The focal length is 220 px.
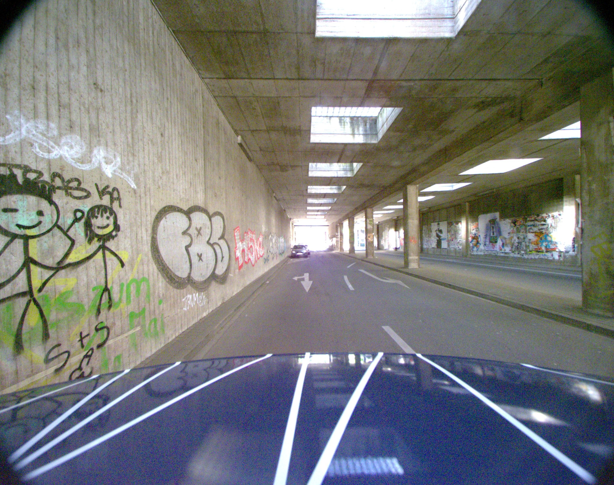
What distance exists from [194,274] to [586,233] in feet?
23.4

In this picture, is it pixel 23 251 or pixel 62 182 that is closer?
pixel 23 251

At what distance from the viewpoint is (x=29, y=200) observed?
166 centimetres

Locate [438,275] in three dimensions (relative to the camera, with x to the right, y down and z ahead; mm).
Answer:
(5500, 1288, 9125)

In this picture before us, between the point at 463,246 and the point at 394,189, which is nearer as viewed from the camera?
the point at 394,189

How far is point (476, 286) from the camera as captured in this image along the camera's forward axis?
6853 millimetres

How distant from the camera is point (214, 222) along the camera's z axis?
16.6ft

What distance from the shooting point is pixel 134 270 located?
2675 millimetres

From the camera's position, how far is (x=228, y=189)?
6.11m

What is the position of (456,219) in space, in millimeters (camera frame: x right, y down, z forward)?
(13218, -2218, 19191)

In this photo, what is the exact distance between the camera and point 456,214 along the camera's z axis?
1920 centimetres

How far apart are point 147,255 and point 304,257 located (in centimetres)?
2146

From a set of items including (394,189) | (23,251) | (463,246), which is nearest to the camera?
(23,251)

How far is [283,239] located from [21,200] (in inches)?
745

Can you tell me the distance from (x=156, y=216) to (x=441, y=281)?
8519 mm

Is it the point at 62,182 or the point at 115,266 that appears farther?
the point at 115,266

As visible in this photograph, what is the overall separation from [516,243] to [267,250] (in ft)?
51.2

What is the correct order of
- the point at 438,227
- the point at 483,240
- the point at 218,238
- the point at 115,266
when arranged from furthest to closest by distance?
the point at 438,227 → the point at 483,240 → the point at 218,238 → the point at 115,266

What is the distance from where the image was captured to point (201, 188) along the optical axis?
14.6 ft

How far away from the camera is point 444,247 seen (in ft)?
68.7

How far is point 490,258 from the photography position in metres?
15.7

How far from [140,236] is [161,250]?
1.44 ft

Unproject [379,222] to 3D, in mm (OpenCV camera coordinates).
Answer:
(12757, -4043, 38672)
